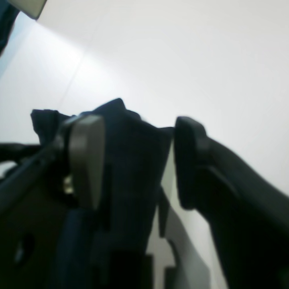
The shirt at (131, 161) lies at roughly 20.5cm from the camera.
The spot at pixel (170, 96) appears at a camera distance of 23.5cm.
From the viewpoint of this photo, the spot at pixel (7, 119) is 45.1cm away.
In the comparison between the spot at pixel (285, 128) and the spot at pixel (196, 37), the closer to the camera is the spot at pixel (285, 128).
The spot at pixel (70, 55) is at a depth of 37.3cm.
The distance between the lens and the spot at pixel (170, 88) is 23.8cm.
Going straight from the shirt at (131, 161) to the spot at pixel (70, 55) covers 26.5cm.
Between the spot at pixel (102, 105) and the spot at pixel (196, 37), the distance is 13.0cm.
